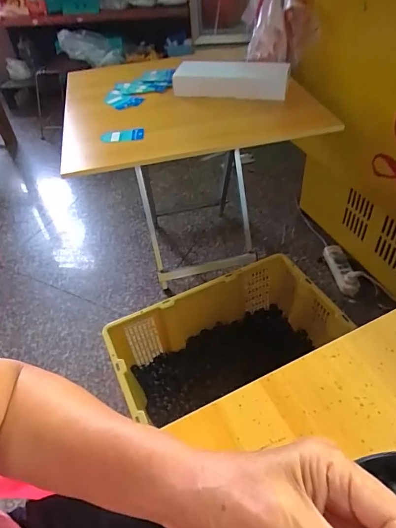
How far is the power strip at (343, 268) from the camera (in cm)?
118.5
